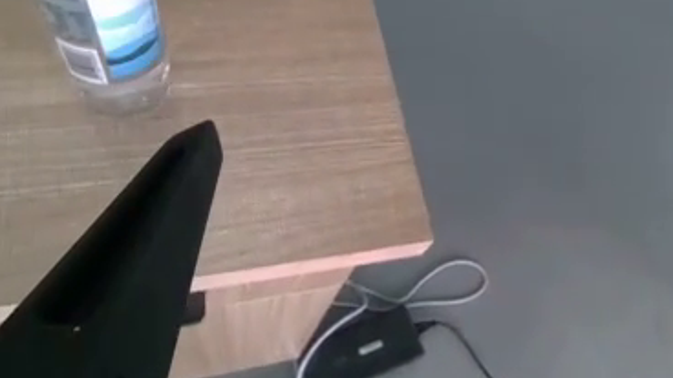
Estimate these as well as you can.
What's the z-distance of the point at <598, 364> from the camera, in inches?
45.8

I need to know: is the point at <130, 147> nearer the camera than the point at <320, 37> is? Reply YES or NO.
YES

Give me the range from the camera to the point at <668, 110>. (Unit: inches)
56.2

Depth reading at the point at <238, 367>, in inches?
39.4

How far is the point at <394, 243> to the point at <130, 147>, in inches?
6.7

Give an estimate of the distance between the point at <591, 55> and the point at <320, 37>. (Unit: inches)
48.5

